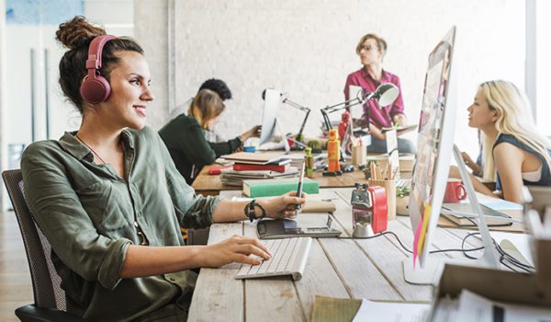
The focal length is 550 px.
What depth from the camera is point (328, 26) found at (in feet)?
21.0

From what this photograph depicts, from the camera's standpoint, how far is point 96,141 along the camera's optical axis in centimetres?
147

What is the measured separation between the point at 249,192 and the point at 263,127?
1.78 meters

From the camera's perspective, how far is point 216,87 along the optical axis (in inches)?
174

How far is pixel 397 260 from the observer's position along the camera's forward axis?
4.08 ft

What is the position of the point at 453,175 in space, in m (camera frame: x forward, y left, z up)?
(2.81, -0.90, -0.07)

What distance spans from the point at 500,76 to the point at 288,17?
2.58 metres

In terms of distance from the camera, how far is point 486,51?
6.50 metres

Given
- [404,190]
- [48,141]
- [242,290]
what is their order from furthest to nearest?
[404,190]
[48,141]
[242,290]

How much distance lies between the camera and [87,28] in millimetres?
1475

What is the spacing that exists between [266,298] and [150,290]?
460 millimetres

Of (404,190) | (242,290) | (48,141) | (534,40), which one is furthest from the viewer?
(534,40)

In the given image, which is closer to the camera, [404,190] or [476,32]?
[404,190]

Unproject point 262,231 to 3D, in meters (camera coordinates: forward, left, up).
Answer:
(1.51, 0.04, -0.19)

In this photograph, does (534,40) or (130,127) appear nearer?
(130,127)

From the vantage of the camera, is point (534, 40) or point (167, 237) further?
point (534, 40)

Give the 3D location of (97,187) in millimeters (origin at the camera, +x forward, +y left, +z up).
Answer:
(1337, 428, -63)

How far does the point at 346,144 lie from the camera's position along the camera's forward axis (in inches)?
146

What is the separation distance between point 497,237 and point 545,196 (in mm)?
994

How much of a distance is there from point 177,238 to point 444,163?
38.3 inches

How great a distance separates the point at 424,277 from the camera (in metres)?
1.10

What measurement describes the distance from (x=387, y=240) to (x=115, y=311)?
0.70m

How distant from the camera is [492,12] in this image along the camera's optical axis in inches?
257
